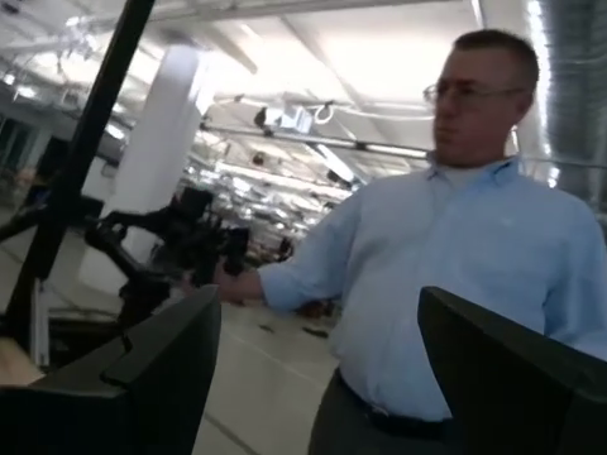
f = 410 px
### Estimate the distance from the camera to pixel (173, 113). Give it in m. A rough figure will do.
3.4

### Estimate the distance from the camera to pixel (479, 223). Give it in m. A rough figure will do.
0.6

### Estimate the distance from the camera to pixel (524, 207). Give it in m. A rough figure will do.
0.6

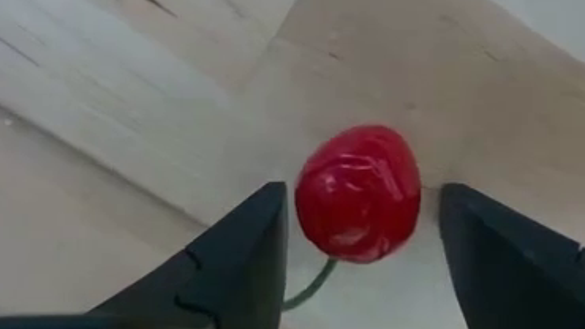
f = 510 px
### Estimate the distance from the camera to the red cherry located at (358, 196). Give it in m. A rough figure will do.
0.1

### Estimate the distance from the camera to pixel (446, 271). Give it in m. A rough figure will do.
0.1

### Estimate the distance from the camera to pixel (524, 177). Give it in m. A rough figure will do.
0.1

